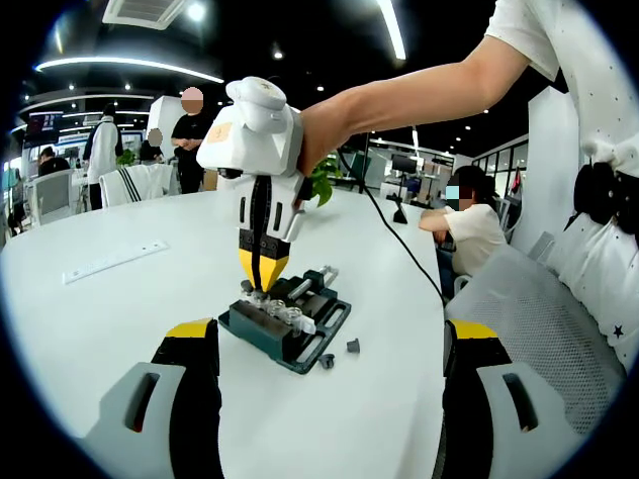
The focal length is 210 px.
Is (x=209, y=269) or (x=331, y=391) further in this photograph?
(x=209, y=269)

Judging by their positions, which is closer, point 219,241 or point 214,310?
point 214,310

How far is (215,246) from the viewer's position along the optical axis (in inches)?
18.63

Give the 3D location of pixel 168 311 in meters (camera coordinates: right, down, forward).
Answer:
(-0.220, 0.106, 0.240)

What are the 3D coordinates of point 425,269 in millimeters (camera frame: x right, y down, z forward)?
(275, 80, 508)

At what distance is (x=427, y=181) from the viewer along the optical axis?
491.3 cm

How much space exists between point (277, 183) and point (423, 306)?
0.33 meters

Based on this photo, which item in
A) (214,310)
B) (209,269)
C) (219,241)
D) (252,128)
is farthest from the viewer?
(219,241)

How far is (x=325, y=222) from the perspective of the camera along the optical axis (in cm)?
79.4

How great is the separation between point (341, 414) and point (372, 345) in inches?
4.54

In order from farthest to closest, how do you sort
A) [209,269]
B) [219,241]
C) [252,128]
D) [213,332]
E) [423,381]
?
1. [219,241]
2. [209,269]
3. [423,381]
4. [252,128]
5. [213,332]

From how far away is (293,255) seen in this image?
0.50 m

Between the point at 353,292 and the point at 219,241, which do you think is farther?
the point at 219,241

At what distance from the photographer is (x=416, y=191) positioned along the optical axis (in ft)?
15.84

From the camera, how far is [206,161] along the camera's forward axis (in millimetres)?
141

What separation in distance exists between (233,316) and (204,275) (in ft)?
0.54

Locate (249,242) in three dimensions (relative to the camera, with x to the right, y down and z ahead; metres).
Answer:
(-0.075, 0.003, 0.219)

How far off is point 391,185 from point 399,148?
152.4 cm

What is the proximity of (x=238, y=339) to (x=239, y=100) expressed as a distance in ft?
0.83

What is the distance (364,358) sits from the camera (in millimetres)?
231

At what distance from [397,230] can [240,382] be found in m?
0.80

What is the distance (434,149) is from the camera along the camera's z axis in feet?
17.37

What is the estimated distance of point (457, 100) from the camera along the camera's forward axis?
0.517 ft
